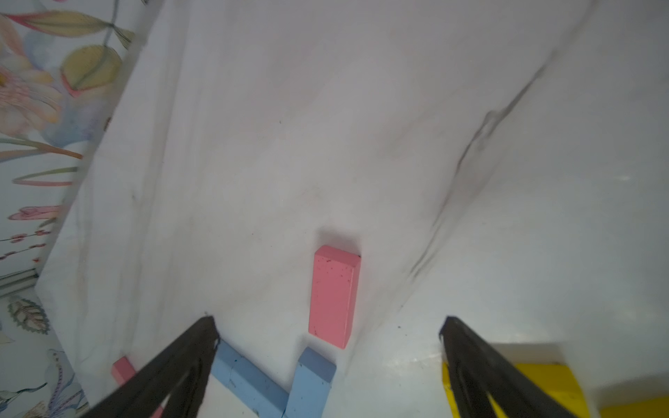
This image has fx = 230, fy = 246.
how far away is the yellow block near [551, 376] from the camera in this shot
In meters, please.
0.118 m
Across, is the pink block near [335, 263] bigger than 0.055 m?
no
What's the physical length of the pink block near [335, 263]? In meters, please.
0.062 m
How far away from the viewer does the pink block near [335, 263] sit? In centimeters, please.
15.2 cm
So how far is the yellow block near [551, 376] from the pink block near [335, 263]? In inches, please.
4.8 in
